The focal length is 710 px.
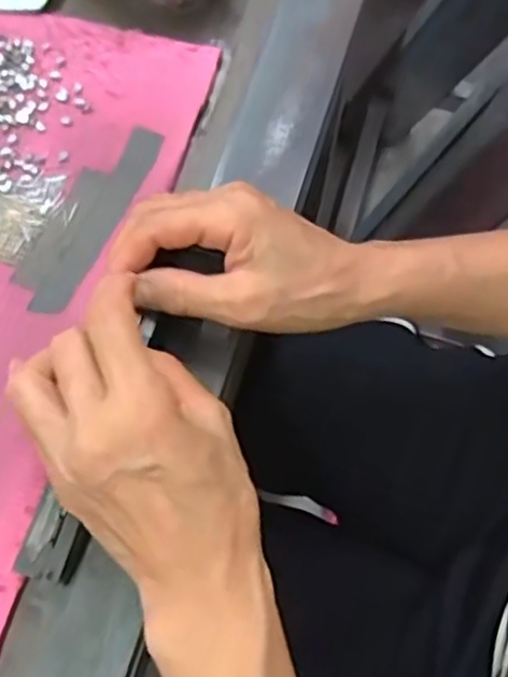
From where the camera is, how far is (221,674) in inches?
10.56

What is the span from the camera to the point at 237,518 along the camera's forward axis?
27.8 cm

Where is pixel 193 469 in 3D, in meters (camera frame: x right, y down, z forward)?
(-0.024, 0.049, 0.270)

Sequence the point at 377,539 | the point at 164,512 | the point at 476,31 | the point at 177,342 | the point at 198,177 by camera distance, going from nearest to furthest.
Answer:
1. the point at 164,512
2. the point at 177,342
3. the point at 198,177
4. the point at 377,539
5. the point at 476,31

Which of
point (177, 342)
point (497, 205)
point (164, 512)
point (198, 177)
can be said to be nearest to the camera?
point (164, 512)

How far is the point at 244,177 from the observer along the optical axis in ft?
1.339

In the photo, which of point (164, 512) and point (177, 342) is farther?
point (177, 342)

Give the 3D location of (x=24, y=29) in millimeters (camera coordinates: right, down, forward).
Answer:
(-142, -191, 426)

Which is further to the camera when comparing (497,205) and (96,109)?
(497,205)

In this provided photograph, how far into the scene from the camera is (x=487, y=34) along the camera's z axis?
87.3cm

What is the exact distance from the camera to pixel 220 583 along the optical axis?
27.0cm

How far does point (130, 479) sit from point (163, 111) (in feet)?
0.770

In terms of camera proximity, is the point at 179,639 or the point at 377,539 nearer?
the point at 179,639

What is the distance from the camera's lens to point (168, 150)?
0.405 m

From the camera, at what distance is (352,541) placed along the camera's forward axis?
0.543 meters

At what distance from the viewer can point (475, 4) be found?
827 millimetres

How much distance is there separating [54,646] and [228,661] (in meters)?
0.106

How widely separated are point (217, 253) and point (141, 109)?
12.8 cm

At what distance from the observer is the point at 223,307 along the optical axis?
326 mm

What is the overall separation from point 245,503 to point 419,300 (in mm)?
136

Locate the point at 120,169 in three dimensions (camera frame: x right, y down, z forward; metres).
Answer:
(-0.076, -0.096, 0.397)

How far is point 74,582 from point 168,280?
0.152 m

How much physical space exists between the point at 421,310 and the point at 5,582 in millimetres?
238
